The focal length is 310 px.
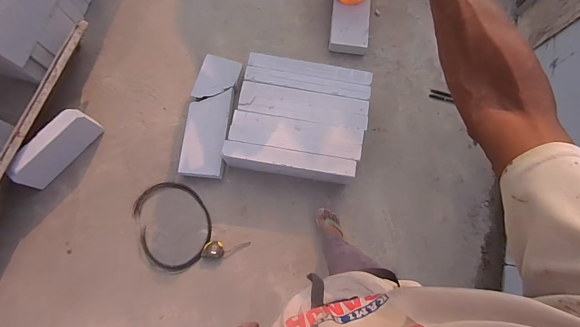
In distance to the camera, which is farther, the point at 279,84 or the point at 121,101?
the point at 121,101

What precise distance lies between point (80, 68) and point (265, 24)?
3.267ft

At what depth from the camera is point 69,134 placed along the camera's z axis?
4.622 feet

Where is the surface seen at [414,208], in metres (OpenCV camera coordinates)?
(0.594, 0.212, 1.480)

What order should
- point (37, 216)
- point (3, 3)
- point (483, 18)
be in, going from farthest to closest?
point (37, 216)
point (3, 3)
point (483, 18)

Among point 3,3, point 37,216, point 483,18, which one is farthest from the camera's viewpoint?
point 37,216

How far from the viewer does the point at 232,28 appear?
5.266ft

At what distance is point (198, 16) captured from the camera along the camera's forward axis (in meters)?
1.617

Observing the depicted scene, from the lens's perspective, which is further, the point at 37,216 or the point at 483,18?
the point at 37,216

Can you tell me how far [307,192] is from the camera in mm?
1475

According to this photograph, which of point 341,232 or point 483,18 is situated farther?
point 341,232

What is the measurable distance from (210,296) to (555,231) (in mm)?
1387

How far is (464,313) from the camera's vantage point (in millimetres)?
302

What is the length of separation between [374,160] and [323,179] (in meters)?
0.274

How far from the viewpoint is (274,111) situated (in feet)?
4.545

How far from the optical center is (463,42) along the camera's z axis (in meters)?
0.346

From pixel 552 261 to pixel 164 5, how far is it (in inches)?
75.88

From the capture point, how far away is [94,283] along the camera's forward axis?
1.394m

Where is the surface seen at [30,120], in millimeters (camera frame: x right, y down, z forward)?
(-1097, -181, 1312)

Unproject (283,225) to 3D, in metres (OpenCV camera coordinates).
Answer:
(-0.030, 0.293, 1.481)

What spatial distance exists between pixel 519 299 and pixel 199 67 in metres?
1.593

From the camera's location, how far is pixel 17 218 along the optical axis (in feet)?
4.685

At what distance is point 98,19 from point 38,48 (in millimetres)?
346
